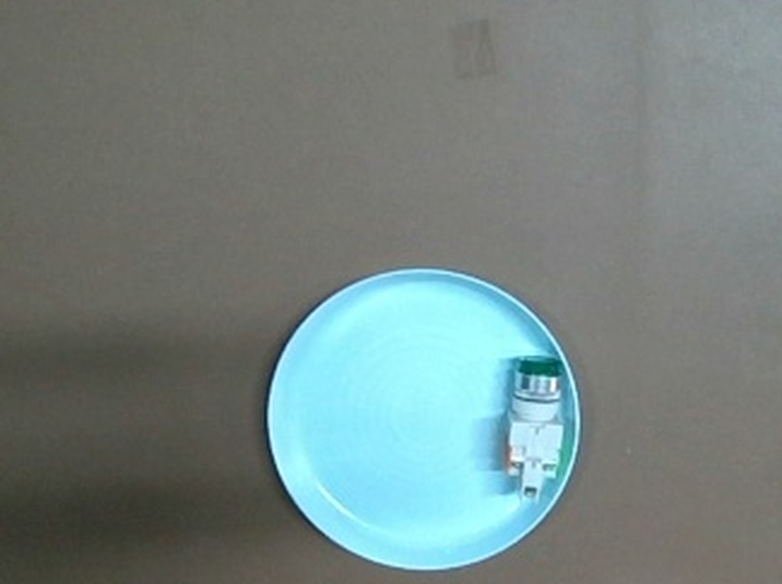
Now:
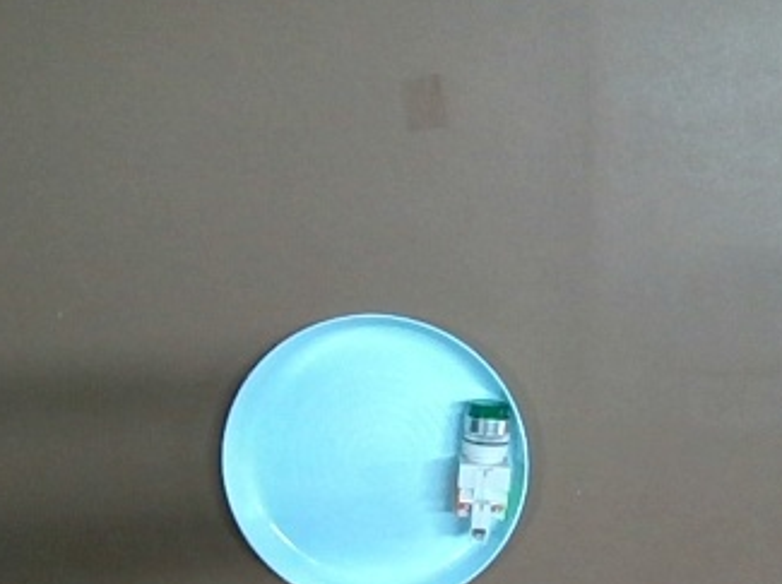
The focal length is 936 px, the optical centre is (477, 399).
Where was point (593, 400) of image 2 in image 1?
[644, 355]
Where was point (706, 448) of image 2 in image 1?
[758, 404]
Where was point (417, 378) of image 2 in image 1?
[466, 334]
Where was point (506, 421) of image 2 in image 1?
[557, 378]
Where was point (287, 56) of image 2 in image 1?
[331, 2]
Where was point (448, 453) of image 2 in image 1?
[497, 410]
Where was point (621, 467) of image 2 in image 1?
[672, 424]
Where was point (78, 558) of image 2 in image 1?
[120, 520]
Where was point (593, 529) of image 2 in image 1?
[642, 487]
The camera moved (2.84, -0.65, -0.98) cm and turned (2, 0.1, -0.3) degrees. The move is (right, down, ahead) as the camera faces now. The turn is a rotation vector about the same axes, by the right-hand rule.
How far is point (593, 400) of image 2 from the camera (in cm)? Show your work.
Same point in image 1: (644, 355)
Lens distortion: small
Without the rotation = (644, 355) rotated by (-2, -0.1, 0.3) degrees = (642, 389)
Disparity in x = 642 - 593 = 49 px
Pixels from centre = 642 - 477 = 165 px
Depth = (focal length * move right - pixels from centre * move ahead) / disparity = (936 * 2.84 - 165 * (-0.98)) / 49 = (2658.24 - (-161.7)) / 49 = 2819.94 / 49 = 57.5 cm
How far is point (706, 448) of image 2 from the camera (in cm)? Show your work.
Same point in image 1: (758, 404)
Lens distortion: small
Without the rotation = (758, 404) rotated by (-2, -0.1, 0.3) degrees = (756, 438)
Disparity in x = 756 - 706 = 50 px
Pixels from centre = 756 - 477 = 279 px
Depth = (focal length * move right - pixels from centre * move ahead) / disparity = (936 * 2.84 - 279 * (-0.98)) / 50 = (2658.24 - (-273.42)) / 50 = 2931.66 / 50 = 58.6 cm
